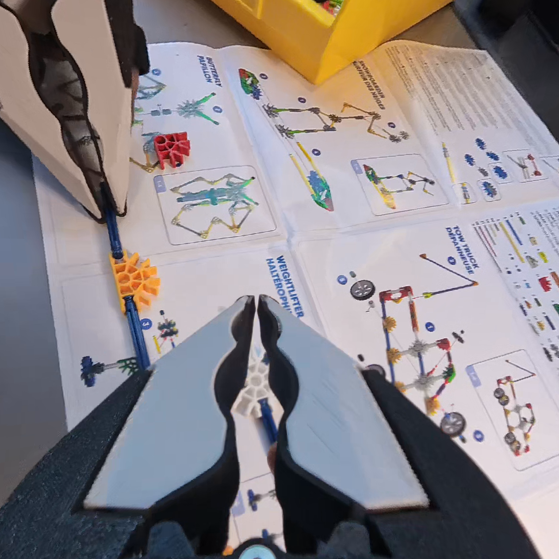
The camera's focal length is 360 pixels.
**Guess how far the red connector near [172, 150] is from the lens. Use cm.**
25 centimetres

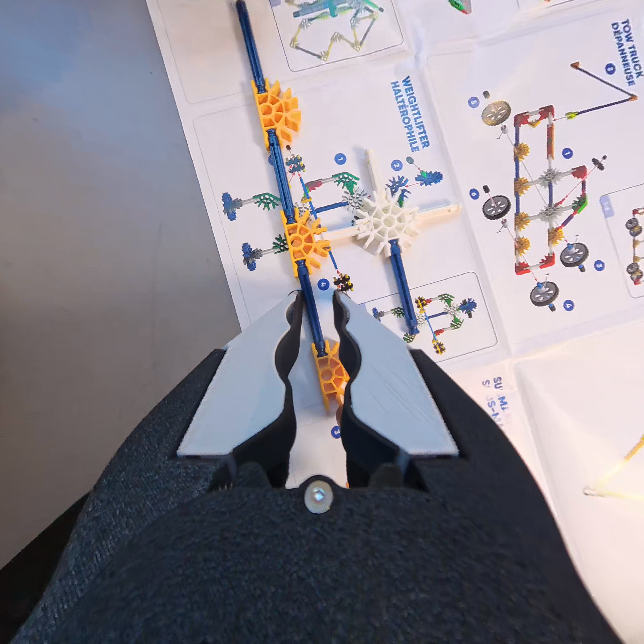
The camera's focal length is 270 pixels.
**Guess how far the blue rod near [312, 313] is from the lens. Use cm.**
15 centimetres

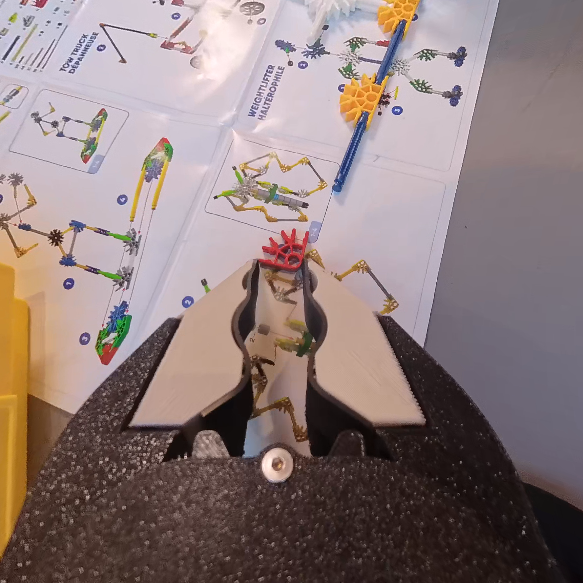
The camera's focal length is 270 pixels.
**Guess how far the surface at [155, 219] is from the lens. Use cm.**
16 centimetres

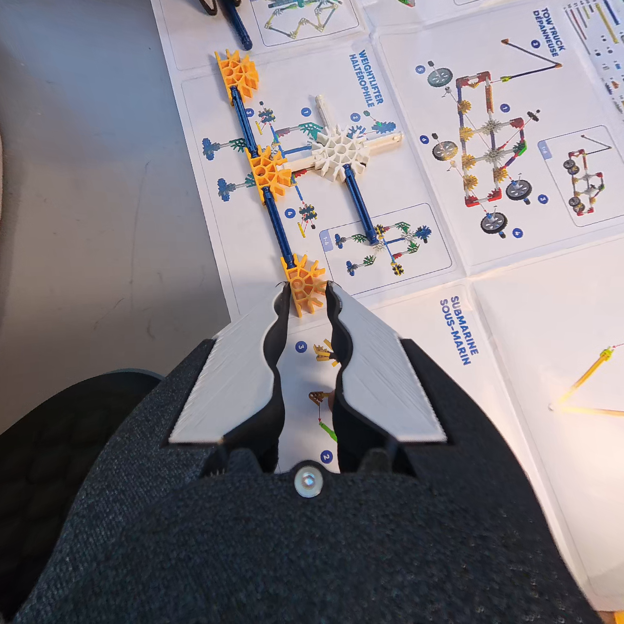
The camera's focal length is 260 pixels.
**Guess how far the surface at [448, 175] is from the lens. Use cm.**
17 centimetres

